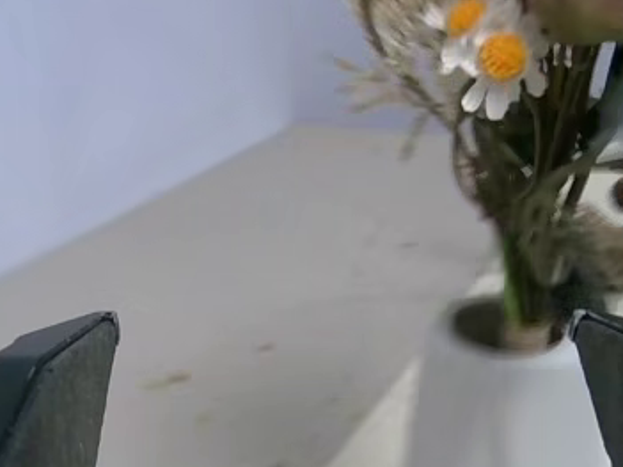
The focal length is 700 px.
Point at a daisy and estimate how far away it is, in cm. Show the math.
Location: (508, 52)
Edge pixels: (504, 20), (504, 114)
Size in the image = 114 − 20 = 94 px
Actual size ≈ 1.9 cm
Depth = focal length × actual size ÷ size in the image = 700 × 1.9 ÷ 94 = 14.1 cm
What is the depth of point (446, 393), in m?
0.181
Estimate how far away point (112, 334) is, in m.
0.105
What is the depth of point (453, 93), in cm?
14.9
